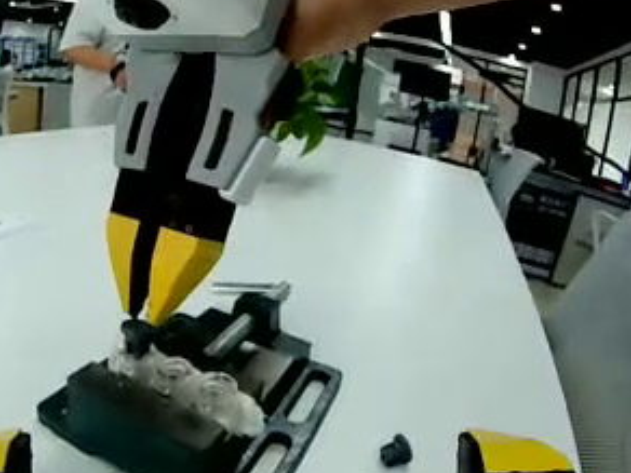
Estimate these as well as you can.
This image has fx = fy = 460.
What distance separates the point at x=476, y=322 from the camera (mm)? 476
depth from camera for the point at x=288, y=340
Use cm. 31.9
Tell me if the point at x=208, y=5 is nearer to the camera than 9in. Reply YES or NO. YES.
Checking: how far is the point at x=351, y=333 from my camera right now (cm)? 40.3
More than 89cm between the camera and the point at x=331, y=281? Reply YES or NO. NO.
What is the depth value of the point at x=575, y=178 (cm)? 273.9
